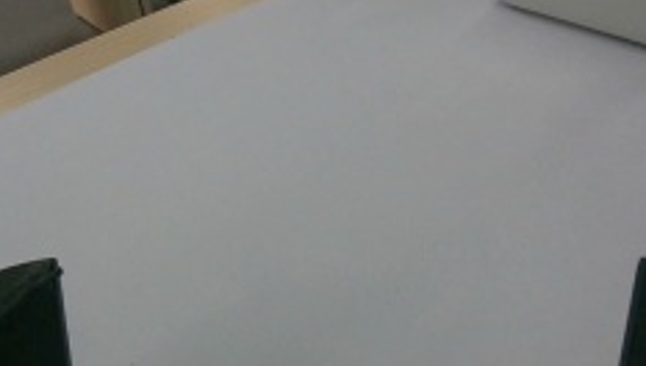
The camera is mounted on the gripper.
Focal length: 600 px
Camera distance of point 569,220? about 26.7 centimetres
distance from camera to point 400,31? about 41.7 centimetres
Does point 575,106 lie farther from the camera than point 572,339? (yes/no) yes
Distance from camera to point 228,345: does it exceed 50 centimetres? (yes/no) no
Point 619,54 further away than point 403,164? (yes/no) yes
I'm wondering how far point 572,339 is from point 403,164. about 12.0 centimetres
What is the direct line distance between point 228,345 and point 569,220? about 15.7 centimetres
